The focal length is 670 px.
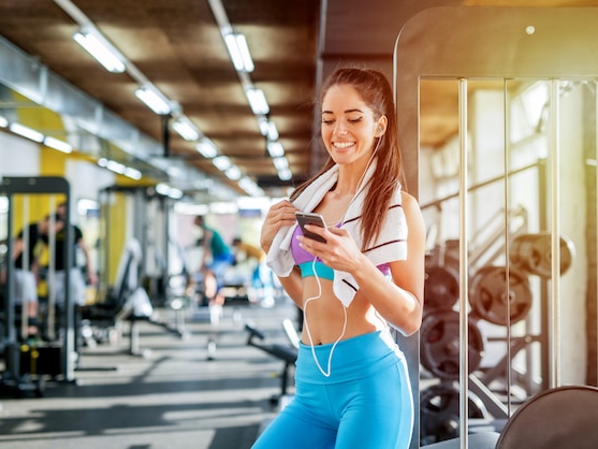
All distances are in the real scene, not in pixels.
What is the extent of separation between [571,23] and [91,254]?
1445 cm

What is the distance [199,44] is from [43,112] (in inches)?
73.5

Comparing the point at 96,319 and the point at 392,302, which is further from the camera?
the point at 96,319

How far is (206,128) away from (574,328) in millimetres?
8610

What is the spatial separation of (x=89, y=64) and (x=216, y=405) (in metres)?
4.70

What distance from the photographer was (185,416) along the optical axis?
184 inches

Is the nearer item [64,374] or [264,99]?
[64,374]

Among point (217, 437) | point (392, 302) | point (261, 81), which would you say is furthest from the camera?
point (261, 81)

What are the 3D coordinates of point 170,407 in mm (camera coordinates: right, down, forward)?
(-941, 1337, 4928)

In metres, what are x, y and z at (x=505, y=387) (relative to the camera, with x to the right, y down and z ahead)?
(1.72, 1.36, 5.59)

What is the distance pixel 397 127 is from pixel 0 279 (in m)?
6.82

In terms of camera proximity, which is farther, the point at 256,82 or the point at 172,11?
the point at 256,82

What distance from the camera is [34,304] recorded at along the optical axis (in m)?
6.85

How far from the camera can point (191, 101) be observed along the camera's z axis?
989cm

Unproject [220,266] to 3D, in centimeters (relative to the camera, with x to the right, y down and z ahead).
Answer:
(-110, 60, 950)

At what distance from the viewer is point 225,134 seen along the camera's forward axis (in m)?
13.0

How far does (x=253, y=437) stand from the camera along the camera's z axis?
412 centimetres

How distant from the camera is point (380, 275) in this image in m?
1.27

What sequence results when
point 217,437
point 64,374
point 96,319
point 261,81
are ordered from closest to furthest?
point 217,437, point 64,374, point 96,319, point 261,81

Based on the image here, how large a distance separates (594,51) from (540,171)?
3269 millimetres

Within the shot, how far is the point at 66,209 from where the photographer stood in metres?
5.65

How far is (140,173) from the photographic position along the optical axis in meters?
13.4

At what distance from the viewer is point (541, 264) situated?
4.31 m
